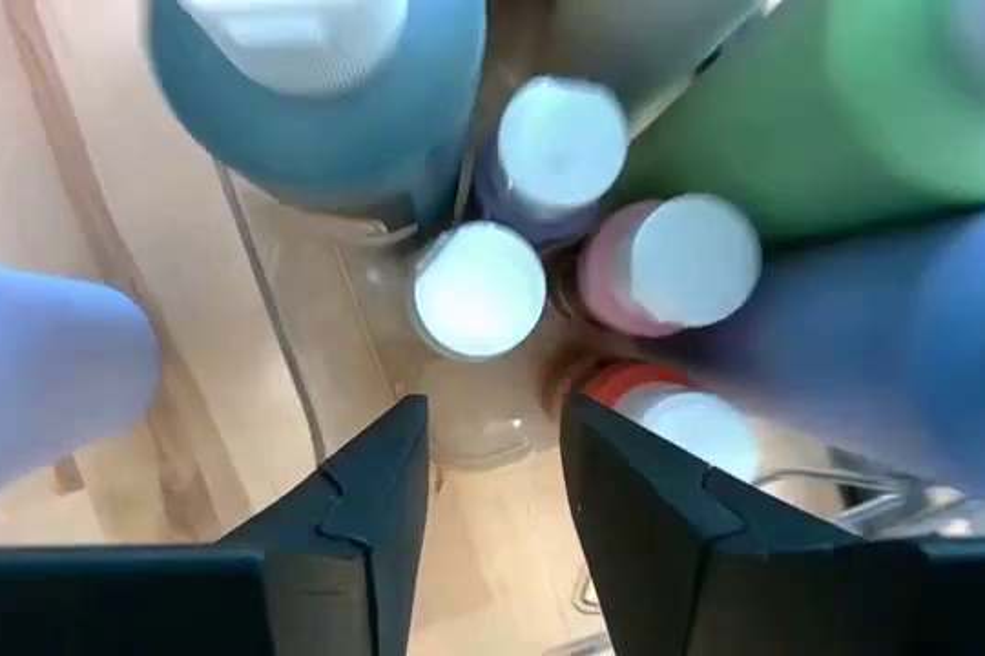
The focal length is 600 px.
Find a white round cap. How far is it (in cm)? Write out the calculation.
Position in the image: (560, 126)
Edge pixels: (498, 143), (628, 143)
Apparent size = 628 - 498 = 130 px
Physical size ≈ 2.7 cm
Depth = focal length * physical size / apparent size = 600 * 2.7 / 130 = 12.5 cm
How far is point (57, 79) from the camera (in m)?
0.221
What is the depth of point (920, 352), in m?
0.089
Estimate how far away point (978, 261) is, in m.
0.087
